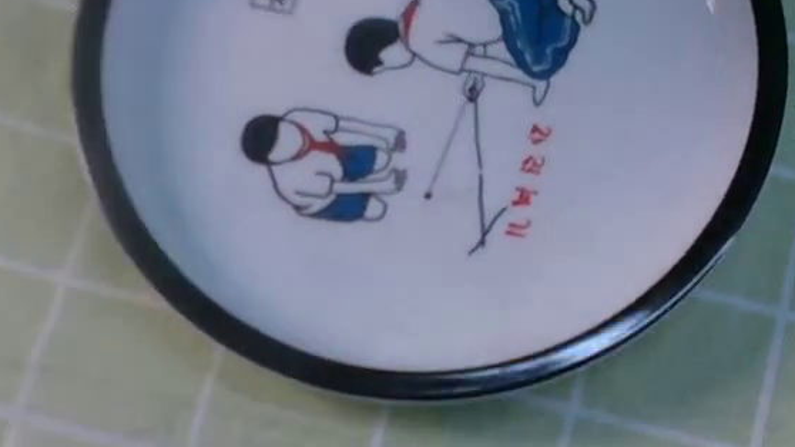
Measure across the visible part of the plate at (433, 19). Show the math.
Physical size ≈ 18.9 cm
Opposite edges: (73, 93), (784, 93)
Apparent size = 784 - 73 = 711 px
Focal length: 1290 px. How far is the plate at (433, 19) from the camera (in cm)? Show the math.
Distance from the camera = focal length × physical size / apparent size = 1290 × 18.9 / 711 = 34.3 cm
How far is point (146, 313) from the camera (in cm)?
35.2
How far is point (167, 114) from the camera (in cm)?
35.9
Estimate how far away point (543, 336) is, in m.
0.330
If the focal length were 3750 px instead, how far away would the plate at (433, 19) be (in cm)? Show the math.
Distance from the camera = focal length × physical size / apparent size = 3750 × 18.9 / 711 = 99.7 cm
